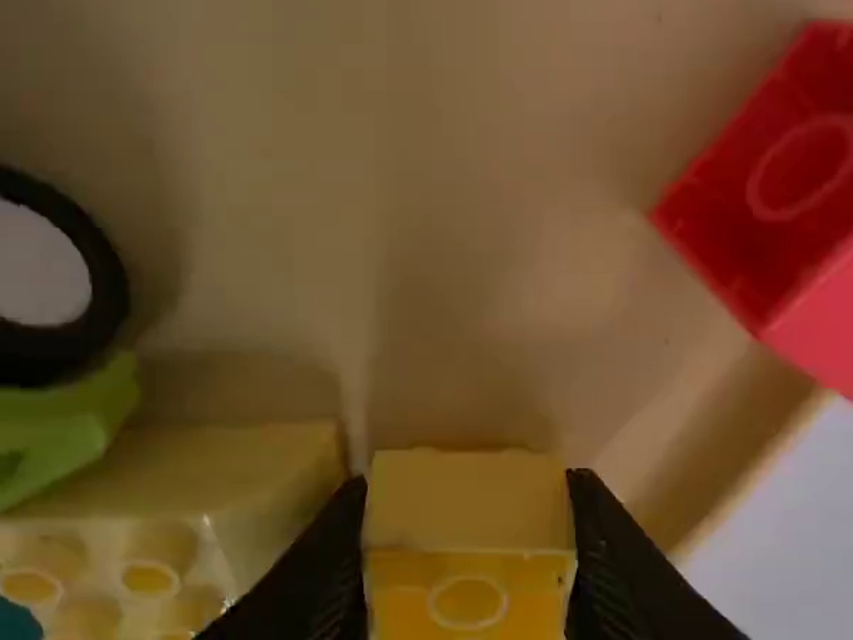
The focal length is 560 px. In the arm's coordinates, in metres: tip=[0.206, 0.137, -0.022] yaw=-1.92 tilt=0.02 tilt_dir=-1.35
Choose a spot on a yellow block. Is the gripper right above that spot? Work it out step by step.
Yellow block: pixel (468, 513)
Where the gripper would land: (470, 504)
Offset right in the image: about 0.000 m
Offset up in the image: about 0.012 m
Image right, in the arm's axes = (cos(yaw), sin(yaw)) = (cos(-1.92), sin(-1.92)) = (-0.342, -0.940)
Image up, in the arm's axes = (-sin(yaw), cos(yaw)) = (0.940, -0.342)
Move = offset right * image right + offset up * image up = 0.000 * (-0.342, -0.940) + 0.012 * (0.940, -0.342) = (0.011, -0.004) m
Target = tip + move = (0.206, 0.137) + (0.011, -0.004) = (0.217, 0.133) m
Distance to move = sqrt(0.011^2 + (-0.004)^2) = 0.012 m
Lined up (within 0.02 m)? 0.012 < 0.02, so yes
